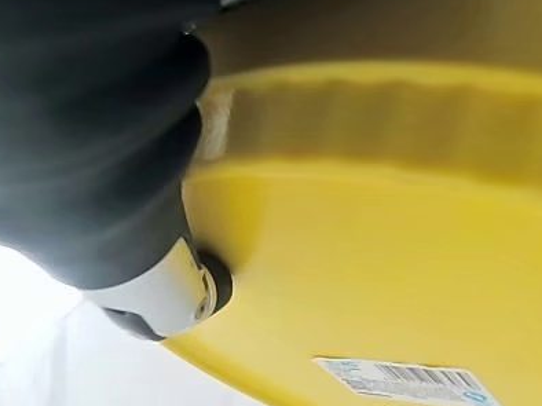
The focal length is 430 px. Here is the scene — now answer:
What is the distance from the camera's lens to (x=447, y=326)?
0.363ft

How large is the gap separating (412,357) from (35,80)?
12.2 centimetres

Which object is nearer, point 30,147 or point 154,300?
point 30,147

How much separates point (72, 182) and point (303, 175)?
0.034 meters

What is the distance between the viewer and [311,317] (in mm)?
131

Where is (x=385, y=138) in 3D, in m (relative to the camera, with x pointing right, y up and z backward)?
(0.016, 0.009, -0.060)

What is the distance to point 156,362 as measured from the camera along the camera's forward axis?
0.682 meters

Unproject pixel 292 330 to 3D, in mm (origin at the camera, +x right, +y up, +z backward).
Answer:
(7, -42, -143)

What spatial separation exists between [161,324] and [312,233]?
4.2 centimetres

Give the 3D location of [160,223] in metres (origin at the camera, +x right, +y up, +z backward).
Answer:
(-0.020, -0.004, -0.080)

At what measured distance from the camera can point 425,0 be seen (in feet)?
0.212

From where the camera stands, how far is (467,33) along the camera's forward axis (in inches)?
2.36

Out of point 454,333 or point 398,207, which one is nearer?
point 398,207

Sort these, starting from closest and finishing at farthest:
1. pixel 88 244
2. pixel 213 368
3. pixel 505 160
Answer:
pixel 505 160 → pixel 88 244 → pixel 213 368

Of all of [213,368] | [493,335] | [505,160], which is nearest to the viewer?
[505,160]

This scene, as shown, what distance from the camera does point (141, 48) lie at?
0.057 m

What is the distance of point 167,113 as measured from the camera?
0.204 ft

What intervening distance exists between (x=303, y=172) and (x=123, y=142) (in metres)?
0.026

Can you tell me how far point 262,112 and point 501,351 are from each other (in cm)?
9.3

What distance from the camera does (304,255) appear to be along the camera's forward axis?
10.5 cm

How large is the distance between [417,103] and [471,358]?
0.091m

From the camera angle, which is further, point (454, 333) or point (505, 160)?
point (454, 333)

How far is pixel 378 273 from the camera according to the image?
3.95 inches
